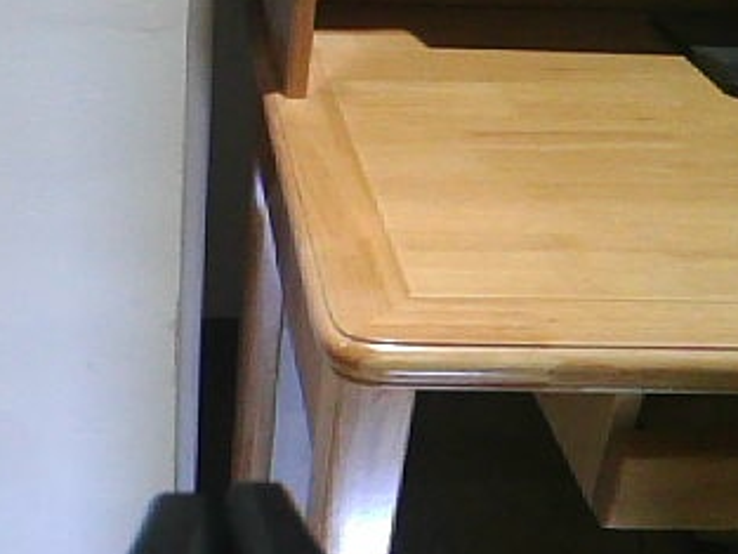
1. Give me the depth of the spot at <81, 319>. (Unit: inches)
Close to 32.3 inches.
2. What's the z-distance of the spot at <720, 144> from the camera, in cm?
About 76.0 centimetres.
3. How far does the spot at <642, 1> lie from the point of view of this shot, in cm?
Around 100.3 centimetres.
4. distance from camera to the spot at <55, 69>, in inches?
Looks like 28.5 inches.
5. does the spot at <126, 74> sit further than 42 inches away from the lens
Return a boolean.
false
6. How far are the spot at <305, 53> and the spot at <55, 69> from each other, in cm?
16.2 centimetres
